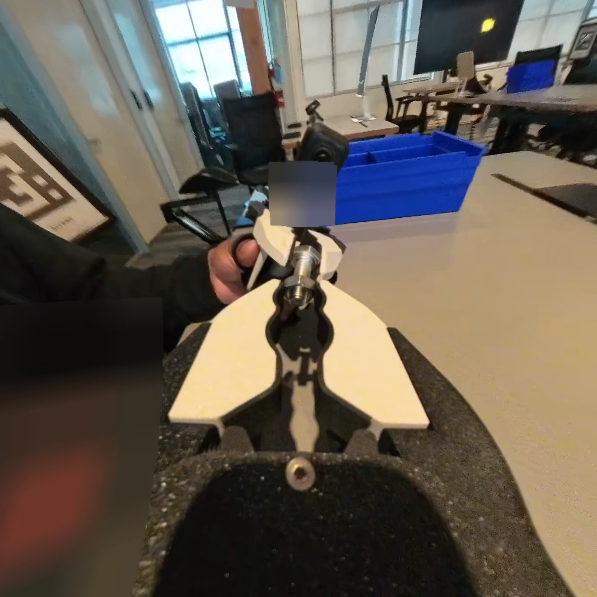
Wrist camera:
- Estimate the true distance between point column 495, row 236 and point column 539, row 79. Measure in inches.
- 130.7 in.
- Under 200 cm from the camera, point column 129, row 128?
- No.
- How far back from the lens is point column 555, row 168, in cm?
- 55.6 cm.
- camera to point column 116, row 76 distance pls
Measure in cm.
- 233.8 cm.
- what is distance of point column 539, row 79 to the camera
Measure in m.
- 2.298 m.
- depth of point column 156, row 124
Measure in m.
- 2.784 m.
